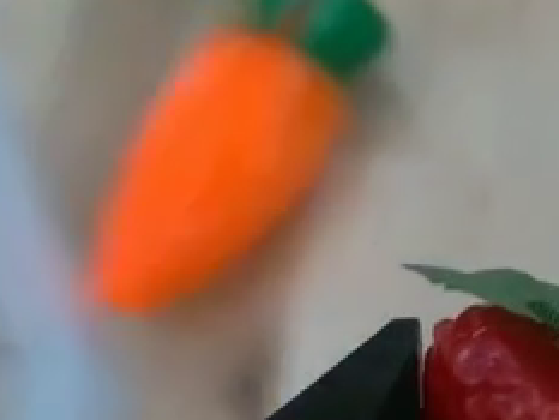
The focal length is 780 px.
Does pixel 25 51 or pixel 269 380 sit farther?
pixel 25 51

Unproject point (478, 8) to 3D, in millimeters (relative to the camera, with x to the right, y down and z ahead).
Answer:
(55, -56, 208)

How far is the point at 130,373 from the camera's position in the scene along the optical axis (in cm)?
19.8

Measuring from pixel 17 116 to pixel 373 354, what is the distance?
168 millimetres

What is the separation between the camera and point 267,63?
17.6 centimetres

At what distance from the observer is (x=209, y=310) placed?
0.198m

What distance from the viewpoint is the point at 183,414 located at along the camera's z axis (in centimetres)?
19.1

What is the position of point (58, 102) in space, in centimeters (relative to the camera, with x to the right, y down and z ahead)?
(-5.8, -3.0, 23.2)

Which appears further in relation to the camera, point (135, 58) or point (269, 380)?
point (135, 58)

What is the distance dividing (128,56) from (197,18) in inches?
0.86

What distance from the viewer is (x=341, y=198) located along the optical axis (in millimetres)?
199

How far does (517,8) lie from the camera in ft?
0.674

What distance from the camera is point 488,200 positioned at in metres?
0.189

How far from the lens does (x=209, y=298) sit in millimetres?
199

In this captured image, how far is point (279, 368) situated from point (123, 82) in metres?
0.093

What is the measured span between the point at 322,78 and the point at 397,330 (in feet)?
0.304

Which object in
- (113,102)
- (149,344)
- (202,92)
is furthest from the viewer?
(113,102)

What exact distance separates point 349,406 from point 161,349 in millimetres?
127

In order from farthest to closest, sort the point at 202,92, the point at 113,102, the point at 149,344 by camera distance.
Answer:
the point at 113,102 → the point at 149,344 → the point at 202,92

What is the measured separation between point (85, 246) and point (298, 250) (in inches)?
2.17

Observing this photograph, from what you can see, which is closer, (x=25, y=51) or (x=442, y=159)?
(x=442, y=159)

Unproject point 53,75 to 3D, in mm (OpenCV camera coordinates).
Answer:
(-60, -37, 235)

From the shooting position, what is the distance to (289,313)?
0.192 m
